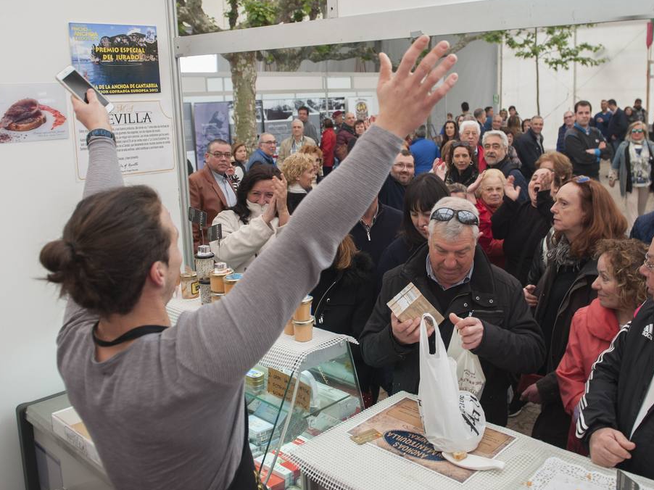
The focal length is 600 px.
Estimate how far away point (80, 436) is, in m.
2.73
